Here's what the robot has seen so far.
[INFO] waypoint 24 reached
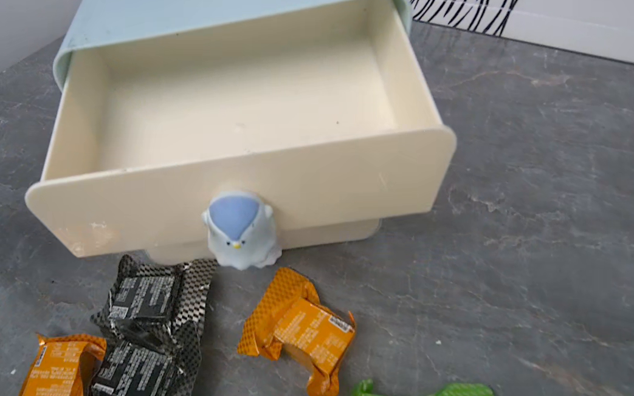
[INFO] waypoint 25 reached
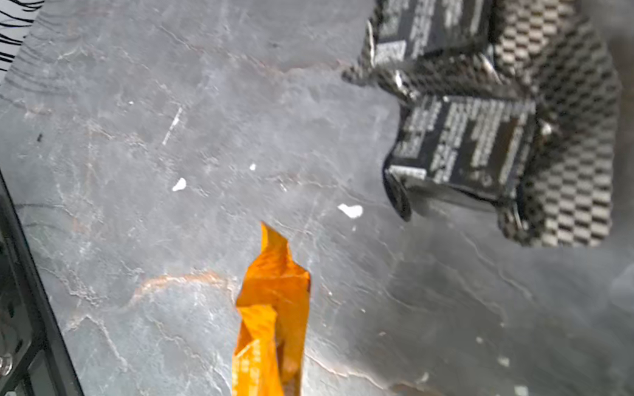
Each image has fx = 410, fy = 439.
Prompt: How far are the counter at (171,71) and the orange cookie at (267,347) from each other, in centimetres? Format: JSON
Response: {"result_cm": 24.5}

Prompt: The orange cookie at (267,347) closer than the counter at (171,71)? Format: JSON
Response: {"result": true}

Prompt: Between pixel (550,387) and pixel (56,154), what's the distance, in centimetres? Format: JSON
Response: {"result_cm": 37.5}

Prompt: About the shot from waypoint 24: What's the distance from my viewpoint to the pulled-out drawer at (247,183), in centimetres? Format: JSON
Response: {"result_cm": 16.0}

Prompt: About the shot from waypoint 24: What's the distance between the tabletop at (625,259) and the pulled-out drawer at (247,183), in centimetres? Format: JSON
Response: {"result_cm": 27.1}

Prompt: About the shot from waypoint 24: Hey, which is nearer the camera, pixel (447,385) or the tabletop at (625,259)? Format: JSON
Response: {"result": "pixel (447,385)"}

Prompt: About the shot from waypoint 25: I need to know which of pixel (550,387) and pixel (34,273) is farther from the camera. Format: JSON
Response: {"result": "pixel (34,273)"}

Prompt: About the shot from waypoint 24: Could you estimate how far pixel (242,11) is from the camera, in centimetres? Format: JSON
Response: {"result_cm": 19.3}

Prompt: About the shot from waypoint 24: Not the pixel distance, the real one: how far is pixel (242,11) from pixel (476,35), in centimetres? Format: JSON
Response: {"result_cm": 38.0}

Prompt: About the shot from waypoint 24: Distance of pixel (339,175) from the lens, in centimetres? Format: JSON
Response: {"result_cm": 16.7}

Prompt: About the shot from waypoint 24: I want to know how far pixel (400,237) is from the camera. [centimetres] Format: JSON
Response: {"result_cm": 31.8}

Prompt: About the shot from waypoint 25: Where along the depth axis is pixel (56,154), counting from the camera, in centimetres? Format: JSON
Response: {"result_cm": 33.5}

